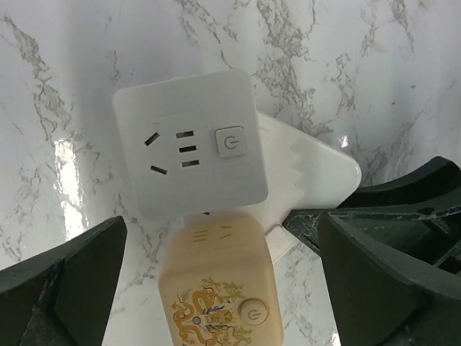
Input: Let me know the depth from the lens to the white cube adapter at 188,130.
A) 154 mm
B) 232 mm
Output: A
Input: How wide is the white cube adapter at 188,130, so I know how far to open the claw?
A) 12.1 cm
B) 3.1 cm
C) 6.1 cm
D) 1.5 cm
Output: C
